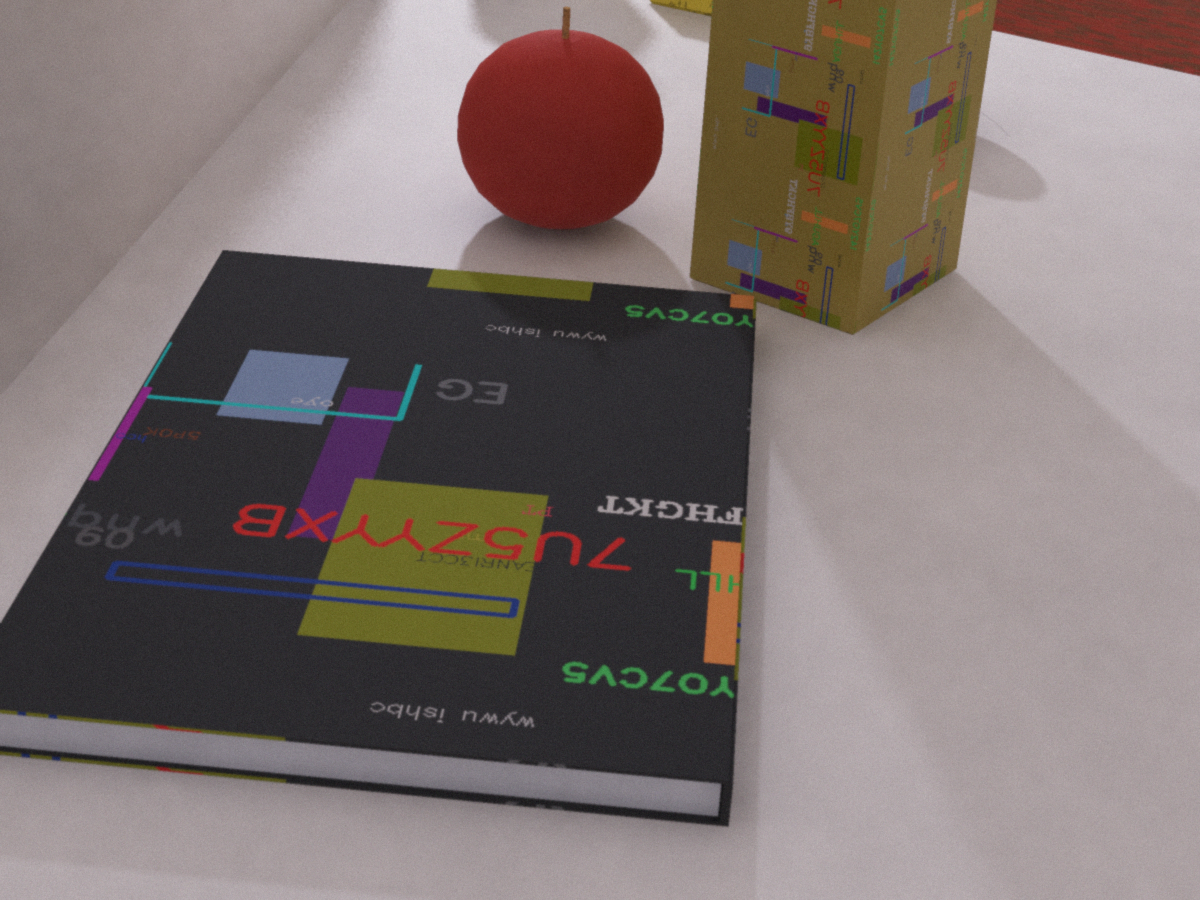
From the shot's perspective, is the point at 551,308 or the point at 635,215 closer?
the point at 551,308

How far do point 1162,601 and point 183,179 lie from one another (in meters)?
0.374

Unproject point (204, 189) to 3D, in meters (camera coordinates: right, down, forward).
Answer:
(-0.138, -0.091, 0.749)

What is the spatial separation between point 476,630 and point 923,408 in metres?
0.193

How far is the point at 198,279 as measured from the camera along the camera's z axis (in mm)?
685

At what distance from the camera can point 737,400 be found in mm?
606

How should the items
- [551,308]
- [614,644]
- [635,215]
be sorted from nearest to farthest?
[614,644]
[551,308]
[635,215]

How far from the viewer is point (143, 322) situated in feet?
2.151

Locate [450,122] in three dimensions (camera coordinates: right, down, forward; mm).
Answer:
(-57, -125, 820)

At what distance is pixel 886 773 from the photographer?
47.9 centimetres

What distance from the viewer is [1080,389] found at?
0.652m

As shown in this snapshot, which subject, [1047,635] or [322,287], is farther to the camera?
[322,287]

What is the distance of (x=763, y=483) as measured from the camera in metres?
0.591

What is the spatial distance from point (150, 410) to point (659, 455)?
13.8cm

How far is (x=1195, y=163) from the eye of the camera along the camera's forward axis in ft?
2.715

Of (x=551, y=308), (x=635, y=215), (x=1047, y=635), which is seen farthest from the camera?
(x=635, y=215)

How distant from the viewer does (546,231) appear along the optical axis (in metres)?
0.734

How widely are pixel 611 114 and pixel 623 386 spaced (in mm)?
127

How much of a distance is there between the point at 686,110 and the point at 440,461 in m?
0.321

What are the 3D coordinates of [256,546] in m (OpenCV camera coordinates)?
(-0.084, 0.023, 0.524)

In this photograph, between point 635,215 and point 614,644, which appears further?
point 635,215

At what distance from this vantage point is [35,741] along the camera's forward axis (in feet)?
1.532

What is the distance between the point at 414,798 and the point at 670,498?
0.416 feet
